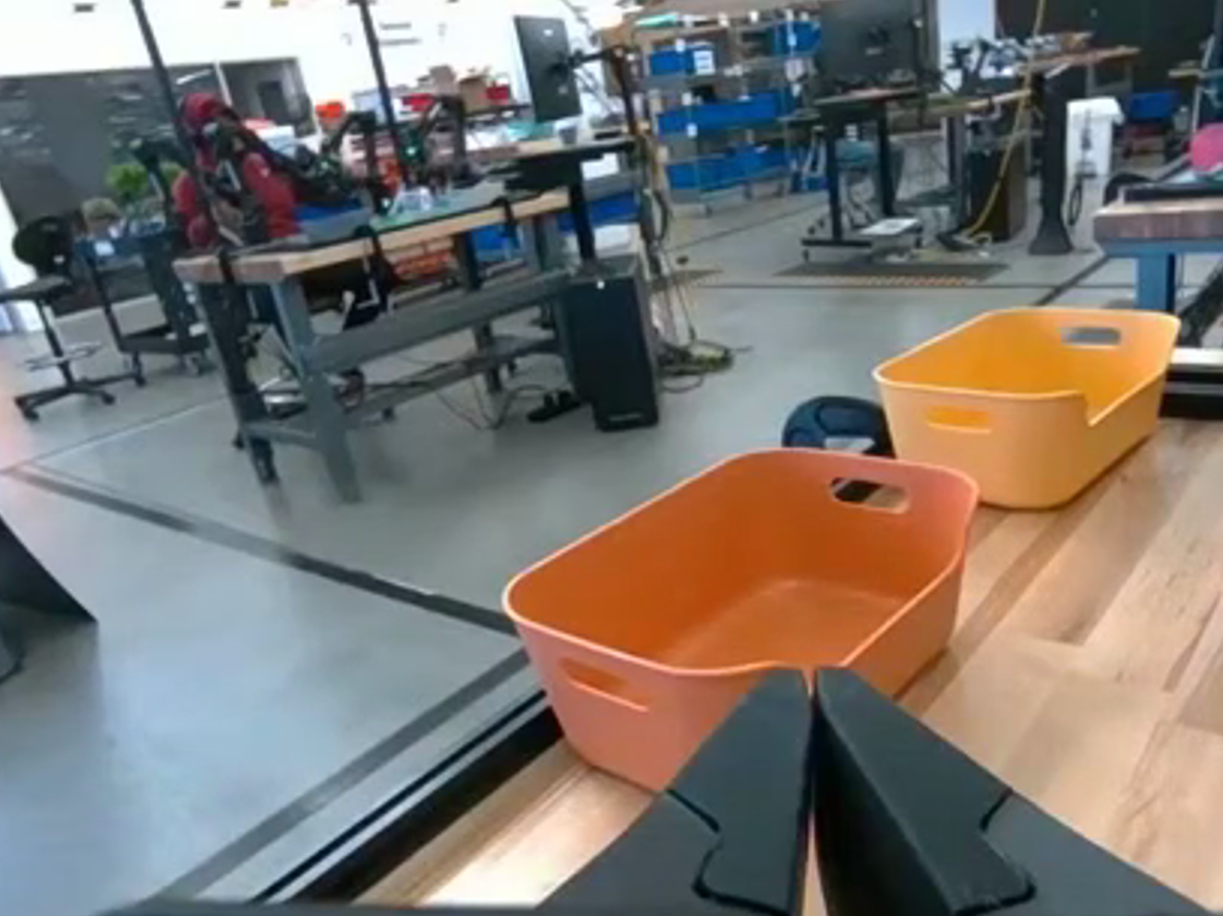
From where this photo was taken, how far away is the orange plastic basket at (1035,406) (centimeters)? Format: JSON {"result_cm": 56.7}
